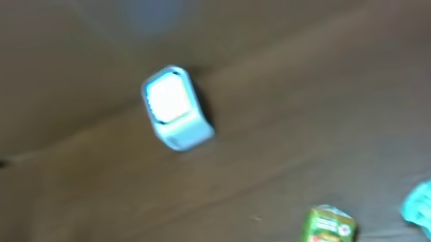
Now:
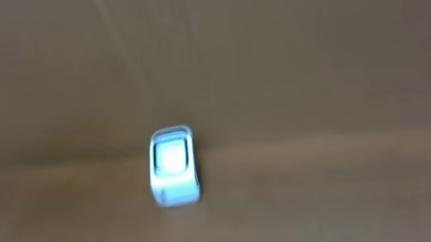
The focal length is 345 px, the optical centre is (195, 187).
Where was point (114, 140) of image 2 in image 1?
[112, 93]
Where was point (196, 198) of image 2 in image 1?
[210, 133]
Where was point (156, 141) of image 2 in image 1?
[148, 89]
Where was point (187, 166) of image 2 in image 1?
[190, 104]
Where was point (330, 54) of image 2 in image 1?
out of view
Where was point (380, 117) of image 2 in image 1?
out of view
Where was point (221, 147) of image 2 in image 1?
[223, 64]
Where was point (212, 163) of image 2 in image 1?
[217, 87]
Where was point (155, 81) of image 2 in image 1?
[124, 19]
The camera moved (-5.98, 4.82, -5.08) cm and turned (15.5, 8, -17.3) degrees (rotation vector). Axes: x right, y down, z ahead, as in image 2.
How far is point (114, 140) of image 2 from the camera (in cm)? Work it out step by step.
In image 1: (112, 93)
Lens distortion: small
Without the rotation = (112, 93) rotated by (-15.5, -8, 17.3) degrees = (83, 158)
Disparity in x = 83 - 114 = -31 px
Pixels from centre = 83 - 195 = -112 px
Depth = (focal length * move right - pixels from centre * move ahead) / disparity = (345 * (-5.98) - (-112) * (-5.08)) / (-31) = (-2063.1 - 568.96) / (-31) = -2632.06 / (-31) = 84.9 cm
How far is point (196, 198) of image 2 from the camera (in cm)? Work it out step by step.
In image 1: (210, 133)
Lens distortion: small
Without the rotation = (210, 133) rotated by (-15.5, -8, 17.3) degrees = (163, 225)
Disparity in x = 163 - 196 = -33 px
Pixels from centre = 163 - 195 = -32 px
Depth = (focal length * move right - pixels from centre * move ahead) / disparity = (345 * (-5.98) - (-32) * (-5.08)) / (-33) = (-2063.1 - 162.56) / (-33) = -2225.66 / (-33) = 67.4 cm
